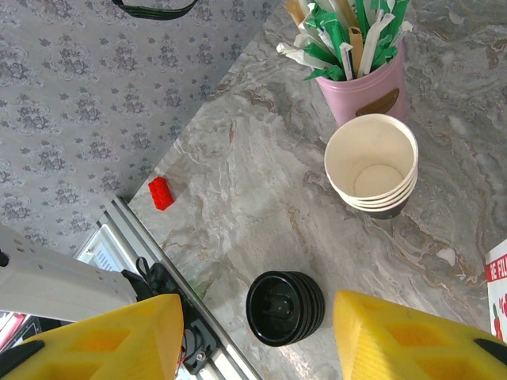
Q: A list sorted from nearest to farthest from the camera puts the pink cup before the red block seen at x=160, y=193. Is that order wrong or correct?
A: correct
Q: If this image were projected onto a thin translucent screen, which side of the red block seen at x=160, y=193 would the pink cup seem to be on, right or left, to someone standing behind the screen?
A: left
Q: Rotate the picture 270 degrees clockwise. Does the pink cup end up above or below the red block seen at x=160, y=193?
A: above
Q: In a depth map where nearer surfaces are rendered brighter, which of the pink cup or the red block seen at x=160, y=193 would appear brighter?
A: the pink cup
